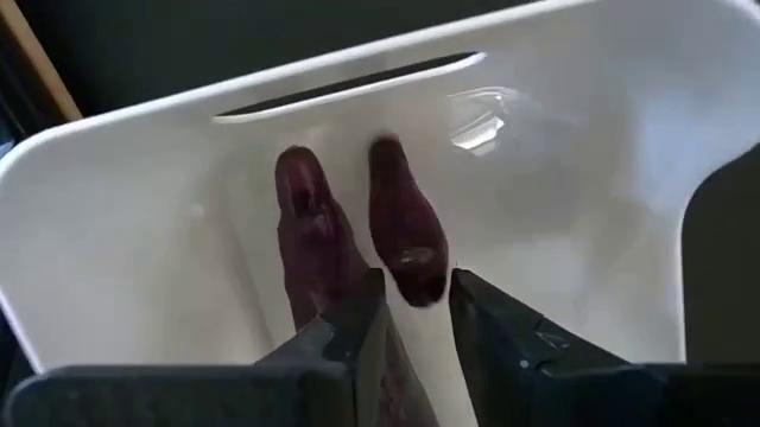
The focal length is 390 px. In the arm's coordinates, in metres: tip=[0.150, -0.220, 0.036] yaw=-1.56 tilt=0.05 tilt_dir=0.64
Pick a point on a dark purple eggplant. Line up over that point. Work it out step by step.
Dark purple eggplant: at (405, 224)
Where the gripper would land: (417, 274)
Gap right in the image ≈ -0.004 m
Gap up in the image ≈ 0.013 m
Image right, in the arm's axes = (cos(yaw), sin(yaw)) = (cos(-1.56), sin(-1.56)) = (0.011, -1.000)
Image up, in the arm's axes = (-sin(yaw), cos(yaw)) = (1.000, 0.011)
Move = gap right · image right + gap up · image up = -0.004 · (0.011, -1.000) + 0.013 · (1.000, 0.011) = (0.013, 0.004) m
Target = tip + move = (0.150, -0.220) + (0.013, 0.004) = (0.163, -0.216) m
Length of the move = √(0.013² + 0.004²) = 0.014 m
Lined up before moving (within 0.02 m)? 0.014 < 0.02, so yes
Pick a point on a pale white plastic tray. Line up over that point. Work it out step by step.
Pale white plastic tray: at (568, 131)
Where the gripper would land: (417, 274)
Gap right in the image ≈ 0.059 m
Gap up in the image ≈ 0.038 m
Image right, in the arm's axes = (cos(yaw), sin(yaw)) = (cos(-1.56), sin(-1.56)) = (0.011, -1.000)
Image up, in the arm's axes = (-sin(yaw), cos(yaw)) = (1.000, 0.011)
Move = gap right · image right + gap up · image up = 0.059 · (0.011, -1.000) + 0.038 · (1.000, 0.011) = (0.039, -0.059) m
Target = tip + move = (0.150, -0.220) + (0.039, -0.059) = (0.189, -0.279) m
Length of the move = √(0.039² + (-0.059)²) = 0.071 m
Lined up before moving (within 0.02 m)? 0.071 ≥ 0.02, so no
